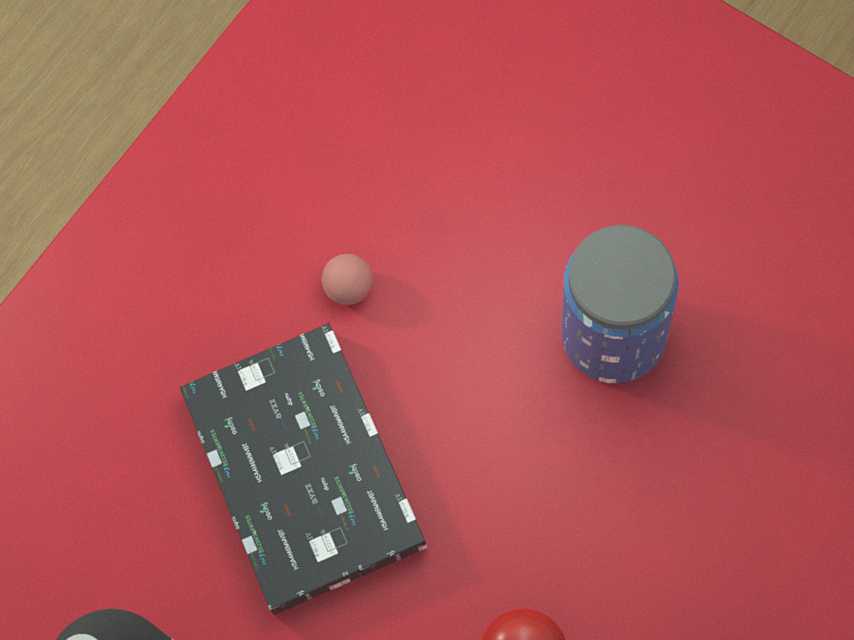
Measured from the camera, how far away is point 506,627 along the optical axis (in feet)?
4.565

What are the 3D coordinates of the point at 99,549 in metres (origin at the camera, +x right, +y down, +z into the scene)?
(-0.268, 0.188, 1.488)

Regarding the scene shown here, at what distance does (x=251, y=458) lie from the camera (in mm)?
1475

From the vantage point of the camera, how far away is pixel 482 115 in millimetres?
1591

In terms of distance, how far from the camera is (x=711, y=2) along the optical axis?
1.614m

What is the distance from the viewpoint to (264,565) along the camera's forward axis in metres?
1.447

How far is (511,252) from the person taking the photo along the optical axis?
1.550 metres

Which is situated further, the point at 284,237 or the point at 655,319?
the point at 284,237

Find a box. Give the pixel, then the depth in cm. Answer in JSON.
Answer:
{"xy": [302, 468], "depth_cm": 147.0}

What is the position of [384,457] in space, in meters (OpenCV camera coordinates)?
(-0.034, 0.112, 1.469)

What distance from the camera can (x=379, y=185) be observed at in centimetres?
157.6

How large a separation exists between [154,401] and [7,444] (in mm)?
128

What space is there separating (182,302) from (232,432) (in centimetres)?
13.7

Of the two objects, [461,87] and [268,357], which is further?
[461,87]

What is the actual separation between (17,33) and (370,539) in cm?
150.2

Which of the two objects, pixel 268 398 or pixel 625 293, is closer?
pixel 625 293

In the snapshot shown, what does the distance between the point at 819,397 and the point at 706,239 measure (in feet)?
0.541

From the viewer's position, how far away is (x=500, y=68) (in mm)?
1605
